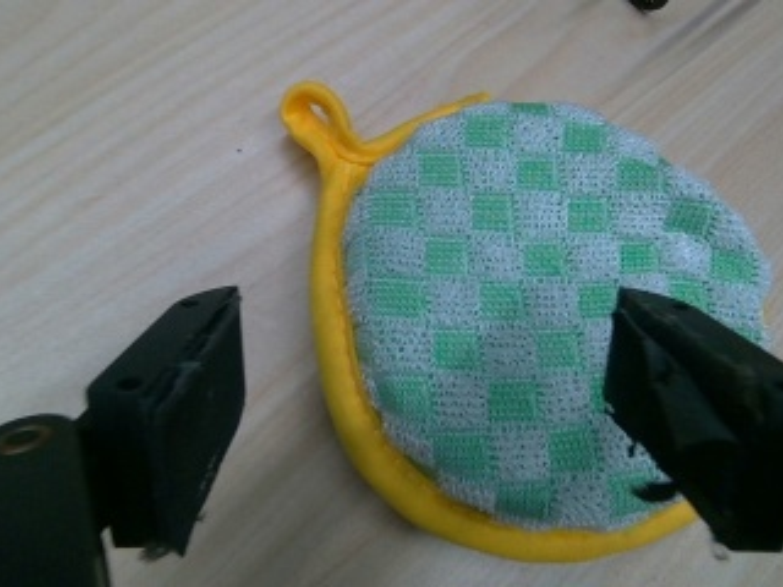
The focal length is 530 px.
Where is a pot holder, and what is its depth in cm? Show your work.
Position in the image: (534, 304)
Edges: (496, 553), (535, 102)
Apparent size = sqrt((535 - 496)^2 + (553 - 102)^2) = 453 px
Physical size: about 11.2 cm
Distance = focal length * physical size / apparent size = 530 * 11.2 / 453 = 13.1 cm
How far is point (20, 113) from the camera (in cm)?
14.7
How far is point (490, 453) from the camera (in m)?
0.111
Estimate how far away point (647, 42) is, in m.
0.188
